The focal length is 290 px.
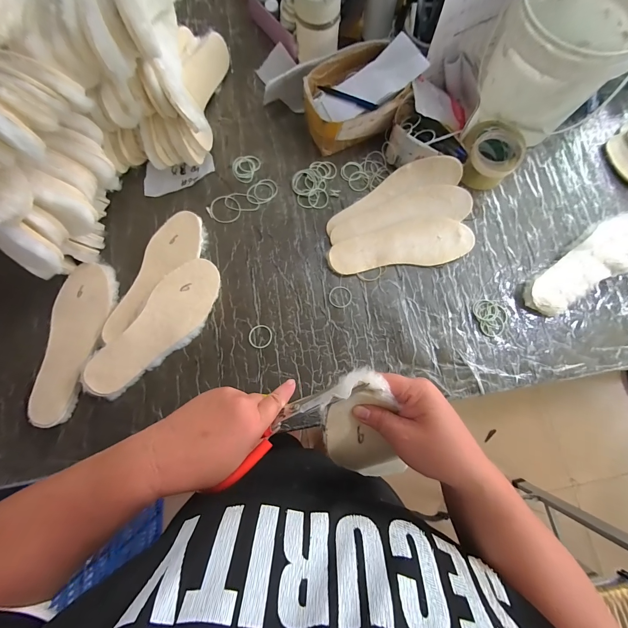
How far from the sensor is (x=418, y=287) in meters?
0.554

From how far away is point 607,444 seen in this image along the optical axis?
47.97 inches

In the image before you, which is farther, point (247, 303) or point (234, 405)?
point (247, 303)

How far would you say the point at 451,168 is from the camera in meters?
0.546

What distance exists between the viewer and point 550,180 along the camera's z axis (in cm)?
59.4

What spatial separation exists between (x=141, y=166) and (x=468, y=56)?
66.3 centimetres

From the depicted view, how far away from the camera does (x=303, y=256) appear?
0.569 meters

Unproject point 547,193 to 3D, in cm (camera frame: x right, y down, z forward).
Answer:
(46.7, -24.2, 59.0)

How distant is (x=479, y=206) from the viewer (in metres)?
0.584

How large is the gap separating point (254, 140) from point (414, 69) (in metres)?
0.329

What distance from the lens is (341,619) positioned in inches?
6.89

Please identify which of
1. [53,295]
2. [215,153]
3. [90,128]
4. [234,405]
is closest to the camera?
[234,405]

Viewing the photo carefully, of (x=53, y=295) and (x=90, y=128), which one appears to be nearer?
(x=90, y=128)

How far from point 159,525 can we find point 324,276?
0.425 meters

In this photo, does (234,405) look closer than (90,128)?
Yes

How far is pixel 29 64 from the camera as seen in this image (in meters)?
0.340

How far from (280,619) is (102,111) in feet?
2.187

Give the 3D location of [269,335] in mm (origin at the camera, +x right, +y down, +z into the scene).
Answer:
(-81, 39, 534)

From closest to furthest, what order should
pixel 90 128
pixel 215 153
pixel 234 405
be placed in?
1. pixel 234 405
2. pixel 90 128
3. pixel 215 153

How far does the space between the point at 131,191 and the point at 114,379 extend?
0.373m

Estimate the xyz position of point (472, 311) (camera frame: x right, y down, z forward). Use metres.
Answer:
(0.291, -0.005, 0.540)

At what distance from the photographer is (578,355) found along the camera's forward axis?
519mm
